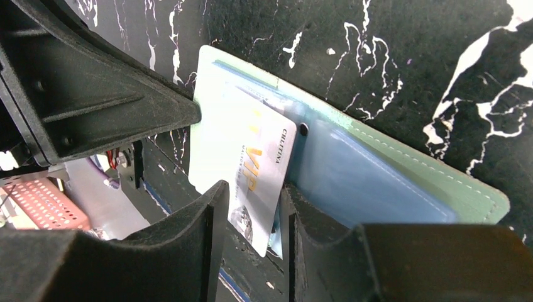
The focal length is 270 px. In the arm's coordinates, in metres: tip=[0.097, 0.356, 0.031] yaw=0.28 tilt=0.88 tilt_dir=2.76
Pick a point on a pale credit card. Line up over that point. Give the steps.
Pale credit card: pixel (247, 134)
Where the gripper would land: (254, 185)
Gap right in the image ≈ -0.008 m
Gap up in the image ≈ 0.027 m
Image right, in the arm's axes = (cos(yaw), sin(yaw)) = (cos(0.28), sin(0.28)) = (0.961, 0.276)
Image up, in the arm's axes = (-sin(yaw), cos(yaw)) = (-0.276, 0.961)
Move = gap right × image right + gap up × image up = -0.008 × (0.961, 0.276) + 0.027 × (-0.276, 0.961) = (-0.015, 0.024) m
New position = tip + move = (0.097, 0.356) + (-0.015, 0.024) = (0.082, 0.380) m
Length of the move = √((-0.015)² + 0.024²) = 0.028 m
Lined up already (within 0.02 m)? 0.028 ≥ 0.02, so no
